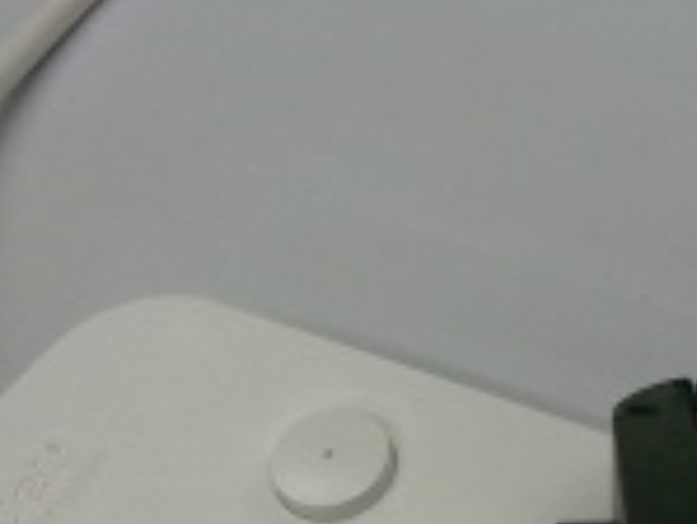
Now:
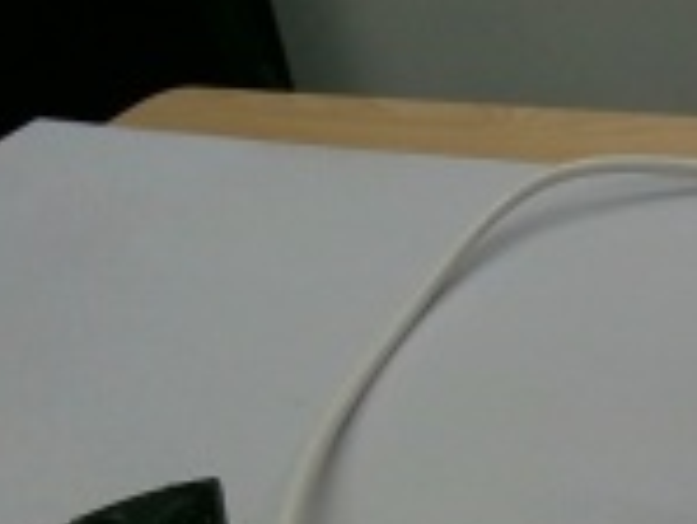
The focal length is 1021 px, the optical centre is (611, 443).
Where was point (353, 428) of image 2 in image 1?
[32, 98]
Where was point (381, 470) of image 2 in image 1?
[65, 168]
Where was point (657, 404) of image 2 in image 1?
[516, 99]
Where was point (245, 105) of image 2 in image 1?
out of view
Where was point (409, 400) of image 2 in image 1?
[129, 62]
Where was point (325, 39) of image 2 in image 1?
out of view
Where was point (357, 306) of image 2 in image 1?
out of view
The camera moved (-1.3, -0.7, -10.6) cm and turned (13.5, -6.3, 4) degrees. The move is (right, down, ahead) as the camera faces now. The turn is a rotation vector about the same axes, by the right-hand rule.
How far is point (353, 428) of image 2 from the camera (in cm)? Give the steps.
Same point in image 1: (32, 98)
Lens distortion: small
Corrected for the turn = (32, 98) rotated by (-13.5, 6.3, -4) degrees = (181, 395)
Parallax in x = 181 - 353 = -172 px
Pixels from centre = 181 - 611 = -430 px
Depth = (focal length * move right - pixels from centre * move ahead) / parallax = (1021 * (-1.3) - (-430) * (-10.6)) / (-172) = (-1327.3 - 4558) / (-172) = -5885.3 / (-172) = 34.2 cm
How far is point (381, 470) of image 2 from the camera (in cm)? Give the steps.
Same point in image 1: (65, 168)
Lens distortion: small
Corrected for the turn = (65, 168) rotated by (-13.5, 6.3, -4) degrees = (207, 454)
Parallax in x = 207 - 381 = -174 px
Pixels from centre = 207 - 611 = -404 px
Depth = (focal length * move right - pixels from centre * move ahead) / parallax = (1021 * (-1.3) - (-404) * (-10.6)) / (-174) = (-1327.3 - 4282.4) / (-174) = -5609.7 / (-174) = 32.2 cm
